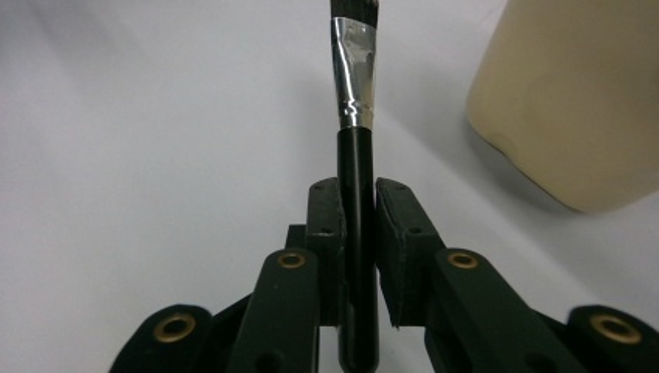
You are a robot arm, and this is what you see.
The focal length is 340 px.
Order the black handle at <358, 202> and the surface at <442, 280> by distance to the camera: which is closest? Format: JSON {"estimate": "surface at <442, 280>"}
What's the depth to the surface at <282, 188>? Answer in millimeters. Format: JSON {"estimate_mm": 161}
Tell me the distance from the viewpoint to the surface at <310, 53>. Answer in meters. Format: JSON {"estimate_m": 0.203}
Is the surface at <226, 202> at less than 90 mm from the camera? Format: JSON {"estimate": false}
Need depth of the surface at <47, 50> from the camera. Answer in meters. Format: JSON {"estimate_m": 0.216}
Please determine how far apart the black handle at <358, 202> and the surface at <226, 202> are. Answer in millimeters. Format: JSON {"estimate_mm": 89}
